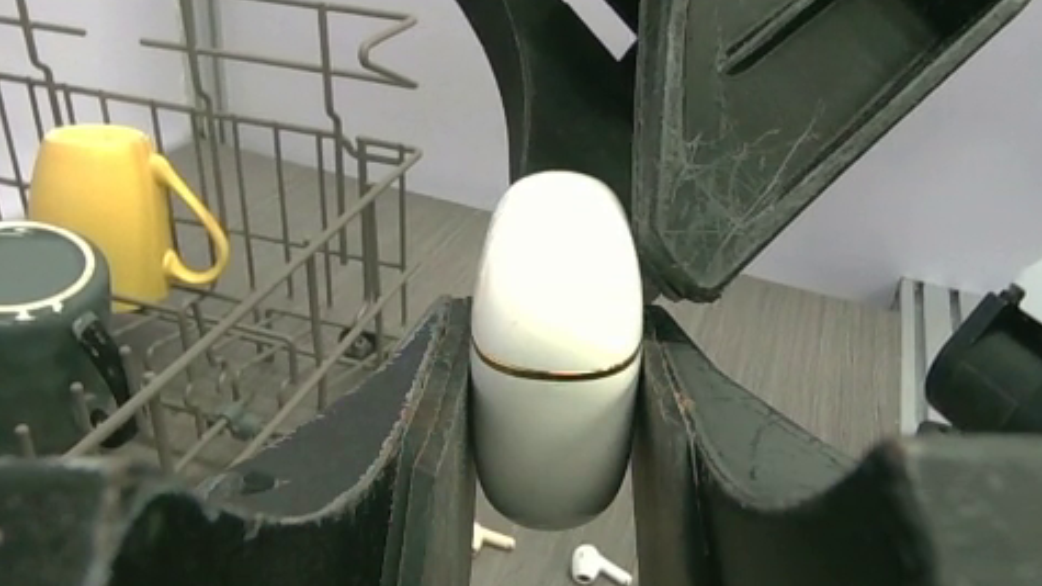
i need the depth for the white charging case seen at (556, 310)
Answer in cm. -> 10.7
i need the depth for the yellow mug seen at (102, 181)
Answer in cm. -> 50.0
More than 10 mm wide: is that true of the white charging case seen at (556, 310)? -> Yes
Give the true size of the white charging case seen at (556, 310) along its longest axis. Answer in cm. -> 4.9
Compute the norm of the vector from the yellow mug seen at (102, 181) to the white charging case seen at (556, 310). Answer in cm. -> 48.0
